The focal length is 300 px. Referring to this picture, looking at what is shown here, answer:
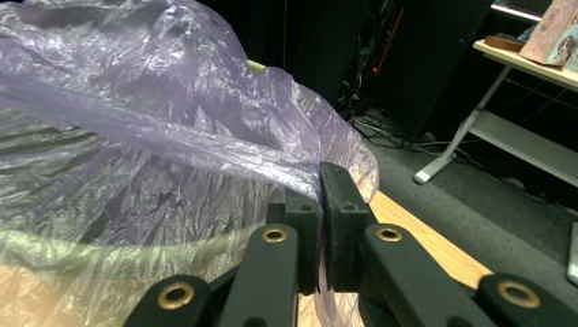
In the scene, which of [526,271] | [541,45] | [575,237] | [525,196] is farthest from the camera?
[525,196]

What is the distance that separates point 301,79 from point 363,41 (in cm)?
49.1

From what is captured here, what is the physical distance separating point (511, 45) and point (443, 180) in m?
0.762

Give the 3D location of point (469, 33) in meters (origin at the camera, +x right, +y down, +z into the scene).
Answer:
(0.816, -0.586, 1.324)

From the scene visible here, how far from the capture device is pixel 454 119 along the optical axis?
1777mm

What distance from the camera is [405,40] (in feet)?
5.753

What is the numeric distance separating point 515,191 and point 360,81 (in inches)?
45.12

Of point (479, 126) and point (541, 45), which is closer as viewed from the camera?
point (541, 45)

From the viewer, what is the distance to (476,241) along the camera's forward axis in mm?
1373

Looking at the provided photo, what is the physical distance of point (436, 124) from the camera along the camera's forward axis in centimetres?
186.1

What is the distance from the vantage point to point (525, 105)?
161.9cm

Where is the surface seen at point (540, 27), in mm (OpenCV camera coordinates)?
(946, -509, 1107)

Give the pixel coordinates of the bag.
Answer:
(203, 146)

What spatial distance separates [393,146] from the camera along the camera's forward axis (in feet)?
6.153

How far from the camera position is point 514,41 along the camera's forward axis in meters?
1.228

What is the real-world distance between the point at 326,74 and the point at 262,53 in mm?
361

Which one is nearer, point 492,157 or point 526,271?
point 526,271

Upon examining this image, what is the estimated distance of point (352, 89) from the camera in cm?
187.6
